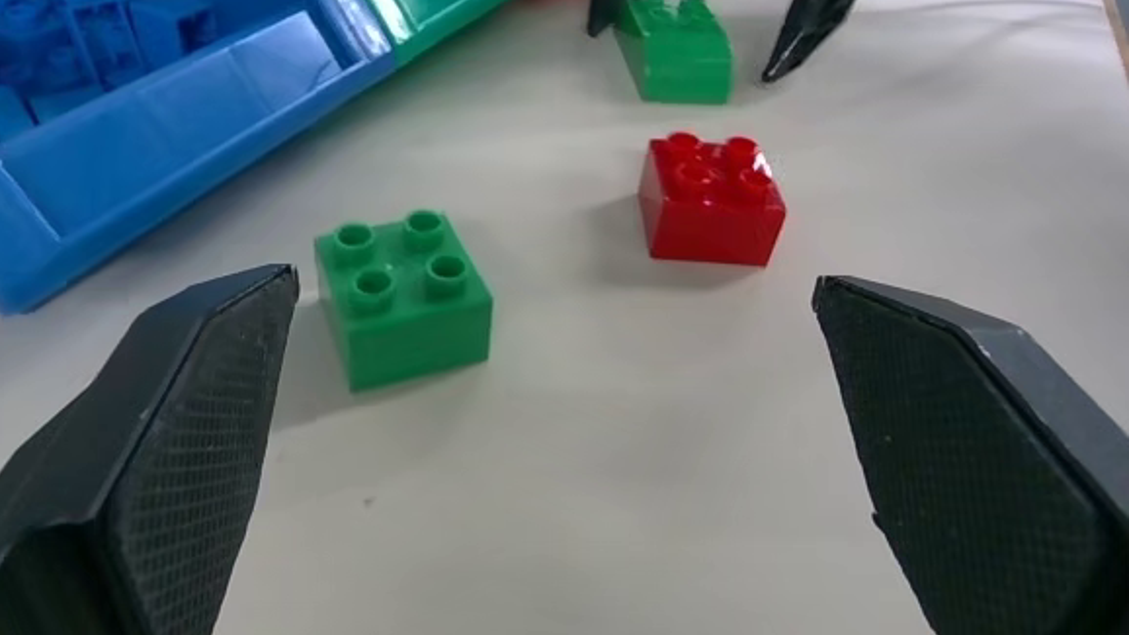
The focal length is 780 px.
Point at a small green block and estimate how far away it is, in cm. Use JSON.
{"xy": [401, 296], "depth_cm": 15.8}
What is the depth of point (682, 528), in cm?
14.1
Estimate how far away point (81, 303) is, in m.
0.176
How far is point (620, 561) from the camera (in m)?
0.135
